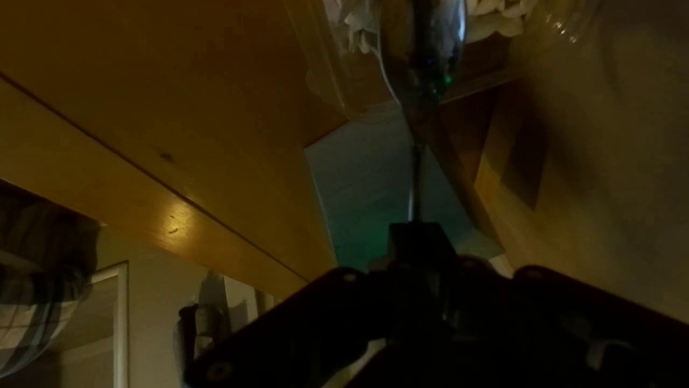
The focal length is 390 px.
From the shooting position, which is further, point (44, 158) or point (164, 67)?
point (44, 158)

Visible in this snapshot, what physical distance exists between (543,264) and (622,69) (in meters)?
0.26

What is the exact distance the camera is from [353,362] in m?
0.12

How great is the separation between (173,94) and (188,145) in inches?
2.35

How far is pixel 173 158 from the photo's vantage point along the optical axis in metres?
0.32

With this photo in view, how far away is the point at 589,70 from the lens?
0.23 metres

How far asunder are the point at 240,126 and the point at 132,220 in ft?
0.56

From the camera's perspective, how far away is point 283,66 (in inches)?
10.65

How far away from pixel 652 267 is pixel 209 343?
5.199 ft

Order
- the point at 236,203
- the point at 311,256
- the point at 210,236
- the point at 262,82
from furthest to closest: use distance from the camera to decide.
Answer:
the point at 311,256 > the point at 210,236 > the point at 236,203 > the point at 262,82

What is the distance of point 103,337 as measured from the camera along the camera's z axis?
9.903 feet

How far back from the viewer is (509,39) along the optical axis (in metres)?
0.25

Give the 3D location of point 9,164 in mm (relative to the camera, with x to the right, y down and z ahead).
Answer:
(-238, -23, 279)

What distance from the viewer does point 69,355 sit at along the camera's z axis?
3.05 m

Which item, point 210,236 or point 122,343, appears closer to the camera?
point 210,236

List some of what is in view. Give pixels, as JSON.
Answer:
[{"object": "silver spoon", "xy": [420, 40]}]

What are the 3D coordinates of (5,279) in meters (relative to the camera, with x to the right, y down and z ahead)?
(-1.337, 0.323, 1.548)

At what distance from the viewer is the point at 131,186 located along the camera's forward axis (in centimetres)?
34.2
